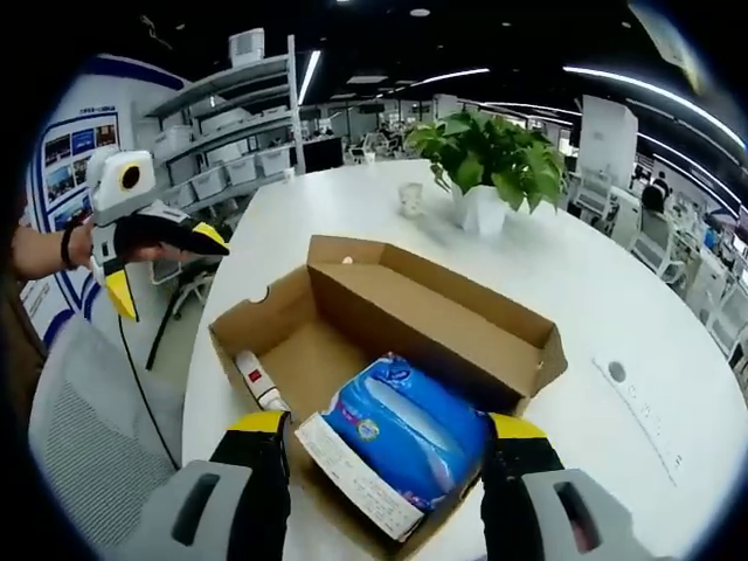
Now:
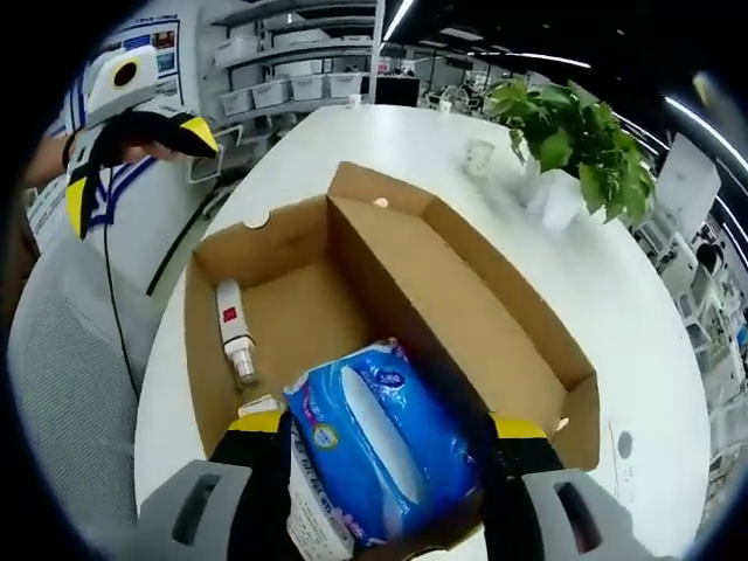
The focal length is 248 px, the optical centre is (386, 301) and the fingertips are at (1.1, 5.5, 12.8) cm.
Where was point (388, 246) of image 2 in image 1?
[366, 289]
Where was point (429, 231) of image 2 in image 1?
[392, 273]
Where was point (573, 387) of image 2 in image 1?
[542, 344]
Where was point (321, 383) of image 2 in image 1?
[352, 392]
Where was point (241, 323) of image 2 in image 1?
[267, 379]
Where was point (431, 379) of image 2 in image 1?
[428, 367]
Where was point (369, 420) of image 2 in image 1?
[396, 405]
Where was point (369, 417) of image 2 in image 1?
[395, 403]
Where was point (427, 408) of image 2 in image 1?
[433, 386]
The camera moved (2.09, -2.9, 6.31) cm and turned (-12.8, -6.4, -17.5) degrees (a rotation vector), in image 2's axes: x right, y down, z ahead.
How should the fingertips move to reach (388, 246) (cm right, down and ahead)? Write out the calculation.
Same point in image 1: (366, 289)
Lens distortion: small
With the camera's turn undone = (366, 289) rotated by (12.8, 6.4, 17.5) degrees = (407, 231)
Parallax in x = 407 - 388 = 19 px
Pixels from centre = 407 - 386 = 21 px
Depth = (focal length * move right - pixels from centre * move ahead) / parallax = (248 * 2.09 - 21 * 6.31) / 19 = (518.32 - 132.51) / 19 = 385.81 / 19 = 20.3 cm
Right of the camera ~ 0.2 cm
Down from the camera ~ -4.7 cm
Offset = (right, down, depth) - fingertips = (0.2, -4.7, 20.3) - (1.1, 5.5, 12.8) = (-0.9, -10.2, 7.5) cm
Between the fingers? no
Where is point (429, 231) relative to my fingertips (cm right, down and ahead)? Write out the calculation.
Same point in image 1: (392, 273)
Lens distortion: small
With the camera's turn undone = (392, 273) rotated by (12.8, 6.4, 17.5) degrees = (438, 222)
Parallax in x = 438 - 429 = 9 px, too small to triangulate
Estimated depth ~ 30.2 cm
Right of the camera ~ 5.4 cm
Down from the camera ~ -8.9 cm
Offset = (right, down, depth) - fingertips = (5.4, -8.9, 30.2) - (1.1, 5.5, 12.8) = (4.3, -14.4, 17.4) cm
Between the fingers? no
